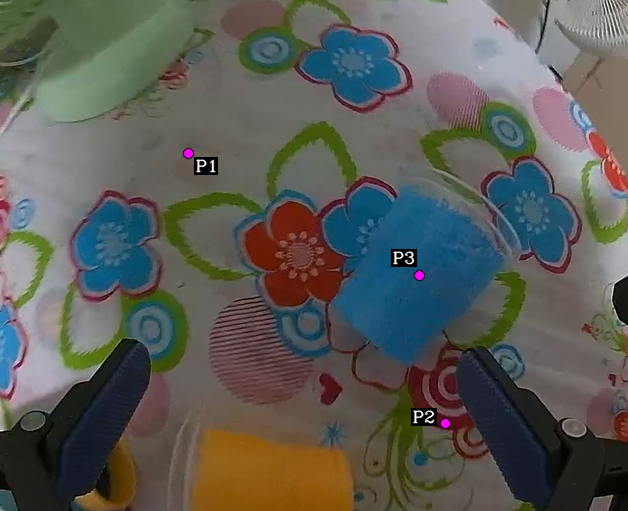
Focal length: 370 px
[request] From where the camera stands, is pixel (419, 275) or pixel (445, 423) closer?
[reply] Pixel (419, 275)
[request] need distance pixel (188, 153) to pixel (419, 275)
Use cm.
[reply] 17.6 centimetres
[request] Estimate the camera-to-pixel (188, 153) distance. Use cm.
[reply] 24.2 centimetres
